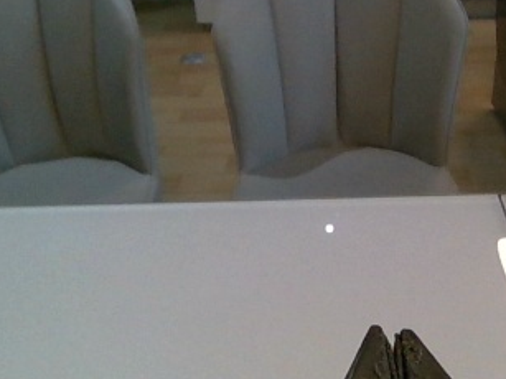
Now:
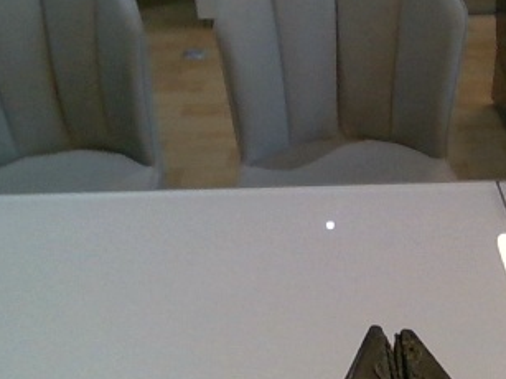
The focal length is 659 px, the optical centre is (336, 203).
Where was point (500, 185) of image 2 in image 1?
[502, 198]
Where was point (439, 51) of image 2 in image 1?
[439, 59]
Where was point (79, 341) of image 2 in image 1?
[72, 360]
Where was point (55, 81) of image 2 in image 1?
[51, 88]
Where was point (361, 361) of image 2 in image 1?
on the gripper
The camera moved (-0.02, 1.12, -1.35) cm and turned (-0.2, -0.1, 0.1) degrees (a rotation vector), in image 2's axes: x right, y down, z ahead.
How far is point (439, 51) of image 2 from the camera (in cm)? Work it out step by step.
Same point in image 1: (439, 59)
Lens distortion: small
With the camera's turn undone = (439, 59) rotated by (0.2, 0.1, -0.1) degrees = (440, 56)
Parallax in y = 56 - 51 = 5 px, too small to triangulate
Estimated depth: about 118.1 cm
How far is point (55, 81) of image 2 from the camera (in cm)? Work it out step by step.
Same point in image 1: (51, 88)
Lens distortion: small
With the camera's turn undone = (51, 88) rotated by (0.2, 0.1, -0.1) degrees = (52, 86)
Parallax in y = 86 - 81 = 5 px, too small to triangulate
Estimated depth: about 126.5 cm
